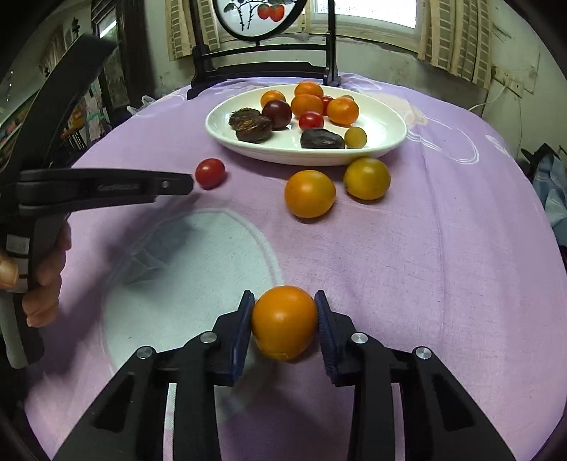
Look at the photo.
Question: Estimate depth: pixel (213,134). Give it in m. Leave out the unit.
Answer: 0.196

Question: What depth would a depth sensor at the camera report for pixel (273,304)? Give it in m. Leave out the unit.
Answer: 0.101

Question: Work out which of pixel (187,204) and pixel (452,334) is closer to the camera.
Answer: pixel (452,334)

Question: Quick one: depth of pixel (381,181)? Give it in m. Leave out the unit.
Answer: 0.162

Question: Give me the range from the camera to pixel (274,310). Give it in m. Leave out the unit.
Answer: 0.099

